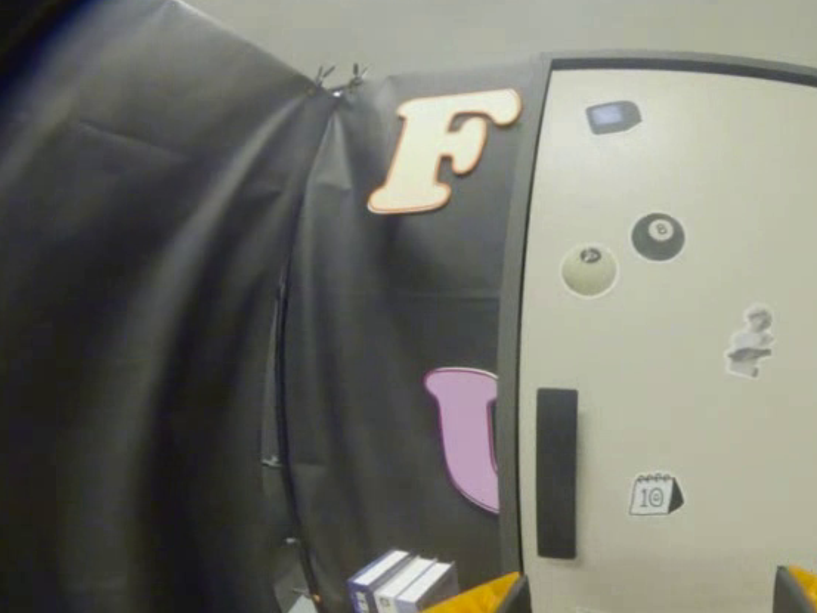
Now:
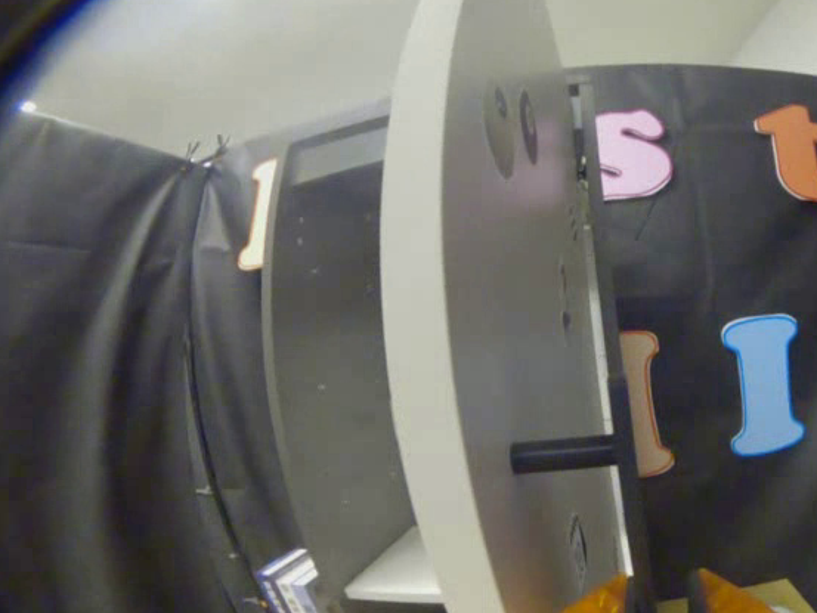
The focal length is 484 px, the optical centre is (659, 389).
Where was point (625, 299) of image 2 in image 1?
hidden
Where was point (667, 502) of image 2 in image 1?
hidden
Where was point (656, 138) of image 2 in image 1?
out of view
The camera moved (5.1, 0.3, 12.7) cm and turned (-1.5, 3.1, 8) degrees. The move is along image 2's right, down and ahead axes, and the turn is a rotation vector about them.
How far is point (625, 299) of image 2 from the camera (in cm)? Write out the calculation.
Same point in image 1: hidden, so can't triangulate
Depth ~ 82.9 cm
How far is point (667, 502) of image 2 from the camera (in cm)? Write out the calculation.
Same point in image 1: hidden, so can't triangulate
Depth ~ 88.3 cm
